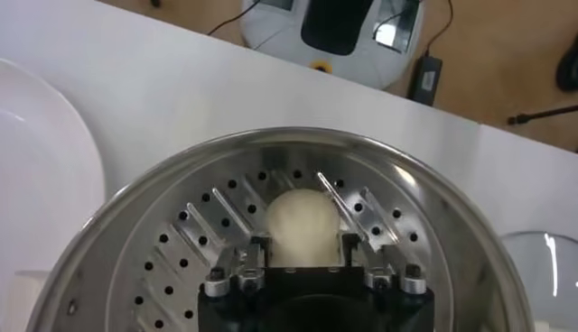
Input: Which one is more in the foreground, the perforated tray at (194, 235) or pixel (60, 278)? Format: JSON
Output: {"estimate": "pixel (60, 278)"}
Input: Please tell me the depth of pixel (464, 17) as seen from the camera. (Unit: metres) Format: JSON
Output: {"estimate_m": 1.210}
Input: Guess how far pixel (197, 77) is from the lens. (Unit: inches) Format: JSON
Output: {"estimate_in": 14.6}
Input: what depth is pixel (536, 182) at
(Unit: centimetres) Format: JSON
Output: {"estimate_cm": 40.7}
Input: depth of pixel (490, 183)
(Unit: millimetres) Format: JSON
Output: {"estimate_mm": 402}
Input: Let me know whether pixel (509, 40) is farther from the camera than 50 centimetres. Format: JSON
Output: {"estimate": true}
